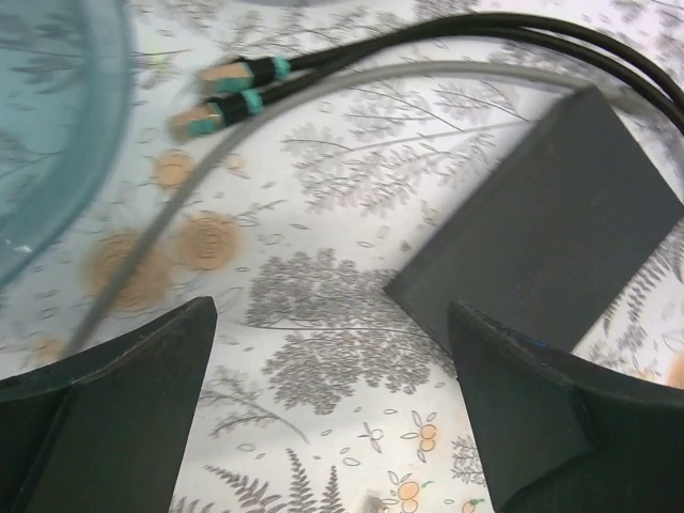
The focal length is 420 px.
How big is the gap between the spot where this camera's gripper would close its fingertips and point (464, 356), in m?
0.048

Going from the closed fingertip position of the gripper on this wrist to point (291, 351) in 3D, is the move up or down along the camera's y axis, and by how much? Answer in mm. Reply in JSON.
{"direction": "down", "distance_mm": 30}

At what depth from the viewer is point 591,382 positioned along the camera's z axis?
3.02 inches

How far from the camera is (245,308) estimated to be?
0.218m

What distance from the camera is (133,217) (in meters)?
0.203

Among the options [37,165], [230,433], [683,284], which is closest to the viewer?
[37,165]

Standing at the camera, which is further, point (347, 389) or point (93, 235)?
point (347, 389)

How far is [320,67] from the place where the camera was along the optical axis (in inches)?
8.27

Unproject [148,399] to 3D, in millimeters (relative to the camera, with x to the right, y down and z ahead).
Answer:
(-44, 33, 98)

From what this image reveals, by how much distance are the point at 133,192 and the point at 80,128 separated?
0.037 m

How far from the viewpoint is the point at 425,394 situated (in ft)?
0.796

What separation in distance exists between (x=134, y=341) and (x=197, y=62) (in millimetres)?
158

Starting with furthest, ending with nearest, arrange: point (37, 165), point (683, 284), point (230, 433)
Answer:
1. point (683, 284)
2. point (230, 433)
3. point (37, 165)

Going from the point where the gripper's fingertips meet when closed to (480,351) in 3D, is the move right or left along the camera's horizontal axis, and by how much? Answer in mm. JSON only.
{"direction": "right", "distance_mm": 42}

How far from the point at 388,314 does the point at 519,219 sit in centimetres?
8.6

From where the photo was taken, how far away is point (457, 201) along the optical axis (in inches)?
9.40

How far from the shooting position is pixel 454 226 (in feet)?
0.713

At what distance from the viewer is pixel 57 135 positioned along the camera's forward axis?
0.193 meters

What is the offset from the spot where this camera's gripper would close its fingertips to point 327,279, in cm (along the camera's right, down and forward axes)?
(-0.2, -0.8, 7.6)

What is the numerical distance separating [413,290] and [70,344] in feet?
0.556

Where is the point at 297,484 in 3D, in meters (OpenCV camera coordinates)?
(-0.020, 0.124, 0.230)

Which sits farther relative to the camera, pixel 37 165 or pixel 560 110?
pixel 560 110

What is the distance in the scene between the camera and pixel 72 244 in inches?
7.81

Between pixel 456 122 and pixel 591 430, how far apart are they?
0.201 meters

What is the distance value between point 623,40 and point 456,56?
11.4cm

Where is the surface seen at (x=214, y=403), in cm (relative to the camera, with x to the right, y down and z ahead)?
(-6.2, 7.5, 21.7)

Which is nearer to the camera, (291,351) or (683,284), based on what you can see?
(291,351)
